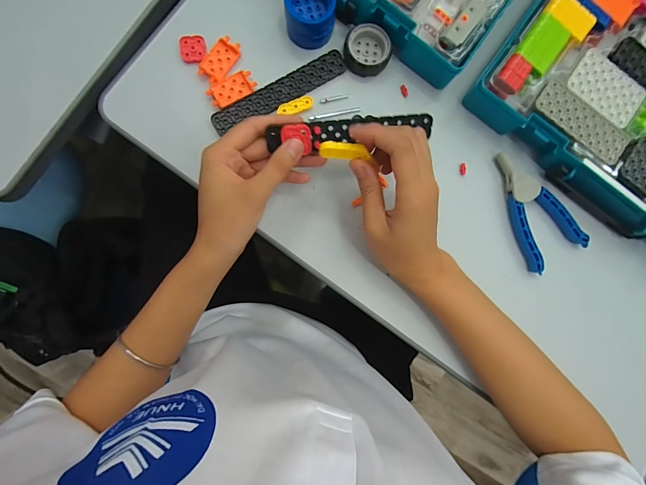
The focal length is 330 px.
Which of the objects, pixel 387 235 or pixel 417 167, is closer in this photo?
pixel 417 167

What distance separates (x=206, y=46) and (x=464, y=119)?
28.4 centimetres

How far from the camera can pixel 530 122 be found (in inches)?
12.98

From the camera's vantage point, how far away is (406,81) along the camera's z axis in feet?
1.18

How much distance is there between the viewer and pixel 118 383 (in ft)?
0.96

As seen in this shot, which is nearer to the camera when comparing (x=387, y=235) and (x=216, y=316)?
(x=387, y=235)

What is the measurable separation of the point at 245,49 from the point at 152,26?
0.313 feet

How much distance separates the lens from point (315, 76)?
1.138 ft

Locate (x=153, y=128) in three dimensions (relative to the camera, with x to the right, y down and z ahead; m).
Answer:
(-0.175, -0.117, 0.343)

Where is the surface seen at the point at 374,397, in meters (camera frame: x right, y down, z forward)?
(0.046, 0.136, 0.293)

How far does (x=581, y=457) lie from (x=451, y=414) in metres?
0.78

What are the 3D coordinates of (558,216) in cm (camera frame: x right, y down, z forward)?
(25.2, -2.8, 35.6)

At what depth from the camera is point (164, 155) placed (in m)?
0.34

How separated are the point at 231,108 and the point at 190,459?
0.30m

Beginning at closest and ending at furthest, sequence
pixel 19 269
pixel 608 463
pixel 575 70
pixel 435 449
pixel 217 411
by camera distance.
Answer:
pixel 217 411 → pixel 435 449 → pixel 608 463 → pixel 575 70 → pixel 19 269

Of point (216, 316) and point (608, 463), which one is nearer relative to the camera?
point (608, 463)

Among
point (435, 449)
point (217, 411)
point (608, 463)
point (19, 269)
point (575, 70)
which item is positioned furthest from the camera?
point (19, 269)

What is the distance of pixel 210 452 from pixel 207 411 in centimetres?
2.2

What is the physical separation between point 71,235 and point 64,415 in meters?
0.43

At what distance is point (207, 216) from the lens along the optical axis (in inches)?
11.13

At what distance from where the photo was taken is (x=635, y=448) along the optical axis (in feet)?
1.25

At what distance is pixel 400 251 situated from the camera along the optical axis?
0.28 meters

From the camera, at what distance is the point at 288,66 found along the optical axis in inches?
13.65
